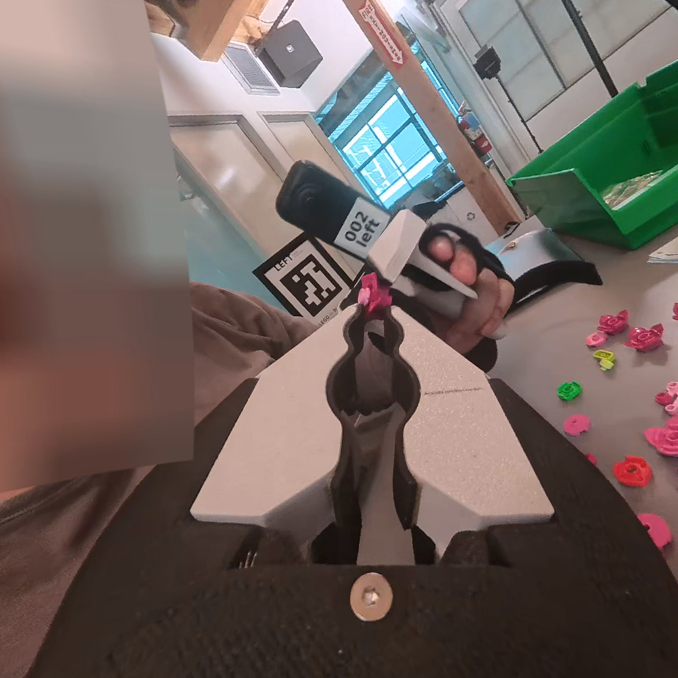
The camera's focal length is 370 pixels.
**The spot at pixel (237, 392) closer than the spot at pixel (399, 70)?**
yep

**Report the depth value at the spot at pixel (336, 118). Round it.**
I'd estimate 15 ft.

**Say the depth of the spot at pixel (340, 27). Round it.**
Its depth is about 12 ft.

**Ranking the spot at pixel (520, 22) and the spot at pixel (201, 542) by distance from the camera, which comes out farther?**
The spot at pixel (520, 22) is further away.

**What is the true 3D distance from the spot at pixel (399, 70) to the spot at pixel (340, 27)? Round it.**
The distance is about 6 ft.

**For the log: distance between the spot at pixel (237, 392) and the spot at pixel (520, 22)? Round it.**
roughly 21 ft

